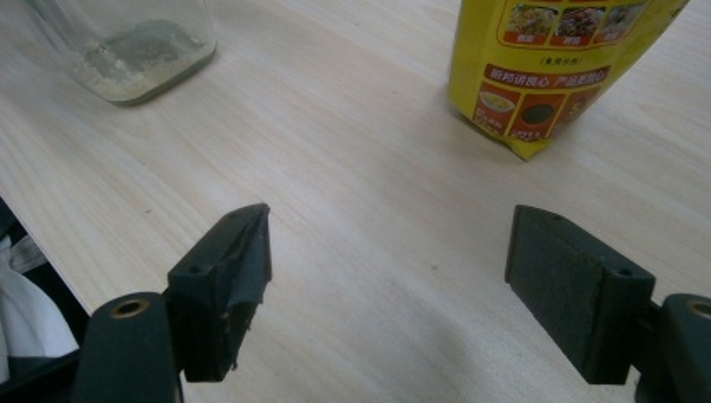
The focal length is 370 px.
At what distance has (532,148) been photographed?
0.170m

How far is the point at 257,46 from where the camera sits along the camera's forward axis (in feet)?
0.726

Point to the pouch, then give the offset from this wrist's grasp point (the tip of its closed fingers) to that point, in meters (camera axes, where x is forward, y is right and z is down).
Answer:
(554, 68), offset (0.024, 0.066, -0.057)

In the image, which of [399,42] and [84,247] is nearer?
[84,247]

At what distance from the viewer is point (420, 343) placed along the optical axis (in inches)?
5.06

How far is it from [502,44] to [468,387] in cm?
12.2

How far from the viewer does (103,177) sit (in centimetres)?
16.7

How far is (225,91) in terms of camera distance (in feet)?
0.653

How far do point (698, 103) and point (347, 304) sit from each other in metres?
0.219

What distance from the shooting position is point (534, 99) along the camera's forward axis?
5.86 inches

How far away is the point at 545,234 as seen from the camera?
0.082 metres

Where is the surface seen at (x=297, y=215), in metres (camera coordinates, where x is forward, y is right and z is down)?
(0.156, -0.024, 0.006)

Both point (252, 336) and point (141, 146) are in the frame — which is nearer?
point (252, 336)

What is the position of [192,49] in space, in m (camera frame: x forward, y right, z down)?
(0.215, -0.097, -0.090)

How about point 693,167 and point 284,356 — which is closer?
point 284,356

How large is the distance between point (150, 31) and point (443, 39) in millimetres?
184

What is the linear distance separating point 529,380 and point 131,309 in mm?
122

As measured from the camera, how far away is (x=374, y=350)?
0.127m
